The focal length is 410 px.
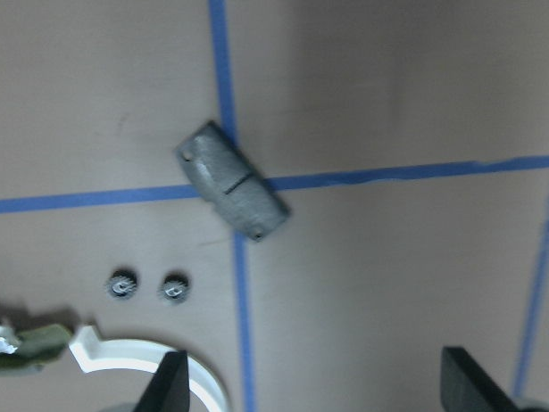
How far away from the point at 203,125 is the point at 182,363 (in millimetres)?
179

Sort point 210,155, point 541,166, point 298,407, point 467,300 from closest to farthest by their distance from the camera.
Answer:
point 210,155, point 541,166, point 467,300, point 298,407

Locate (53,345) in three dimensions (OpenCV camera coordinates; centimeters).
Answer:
(-16.7, 10.6, 31.4)

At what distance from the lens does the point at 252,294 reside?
32.4 centimetres

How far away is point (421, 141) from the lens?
293mm

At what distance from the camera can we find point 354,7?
261 millimetres

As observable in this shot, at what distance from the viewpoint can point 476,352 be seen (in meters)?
0.355

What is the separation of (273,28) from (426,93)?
4.40 inches

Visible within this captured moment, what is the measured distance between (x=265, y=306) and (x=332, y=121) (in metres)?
0.152

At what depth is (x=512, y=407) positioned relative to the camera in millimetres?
110

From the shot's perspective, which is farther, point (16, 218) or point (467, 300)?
point (467, 300)

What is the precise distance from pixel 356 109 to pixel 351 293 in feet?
0.473

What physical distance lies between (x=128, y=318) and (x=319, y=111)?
0.215 metres

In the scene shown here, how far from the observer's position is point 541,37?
0.274 m

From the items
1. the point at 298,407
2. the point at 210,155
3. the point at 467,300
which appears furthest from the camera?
the point at 298,407

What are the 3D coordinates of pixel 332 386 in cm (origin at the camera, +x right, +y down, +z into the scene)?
(5.0, 15.7, 35.7)

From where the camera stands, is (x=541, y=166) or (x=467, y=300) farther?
(x=467, y=300)

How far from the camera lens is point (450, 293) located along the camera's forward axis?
0.335 meters

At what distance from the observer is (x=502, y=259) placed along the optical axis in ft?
1.074

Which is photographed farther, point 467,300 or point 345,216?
point 467,300

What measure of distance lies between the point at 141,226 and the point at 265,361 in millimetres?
152

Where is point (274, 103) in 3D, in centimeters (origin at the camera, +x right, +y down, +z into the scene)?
(0.0, -6.9, 27.8)

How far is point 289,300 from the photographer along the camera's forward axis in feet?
1.074
